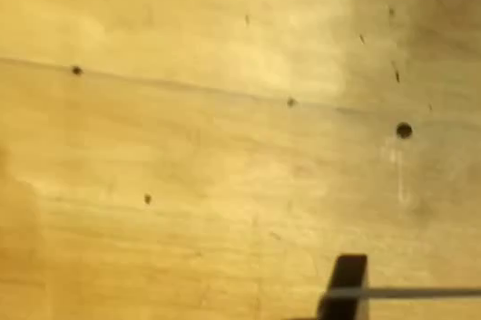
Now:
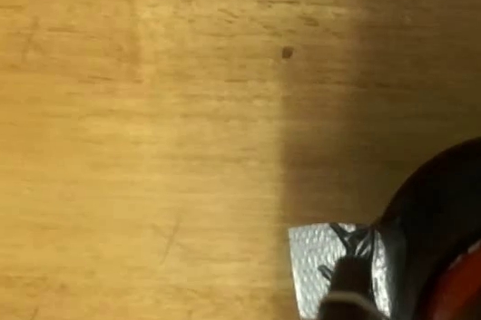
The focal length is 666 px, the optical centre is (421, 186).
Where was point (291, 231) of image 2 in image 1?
out of view
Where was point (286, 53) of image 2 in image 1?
hidden
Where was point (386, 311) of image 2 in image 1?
out of view
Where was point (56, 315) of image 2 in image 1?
out of view
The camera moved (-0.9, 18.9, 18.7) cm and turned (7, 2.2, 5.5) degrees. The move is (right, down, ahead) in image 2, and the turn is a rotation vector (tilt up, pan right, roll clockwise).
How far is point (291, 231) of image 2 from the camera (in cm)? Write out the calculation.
Match in image 1: out of view, so can't triangulate
Depth by eye ~ 25.1 cm
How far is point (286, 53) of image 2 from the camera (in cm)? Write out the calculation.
Match in image 1: hidden, so can't triangulate
Depth by eye ~ 23.9 cm
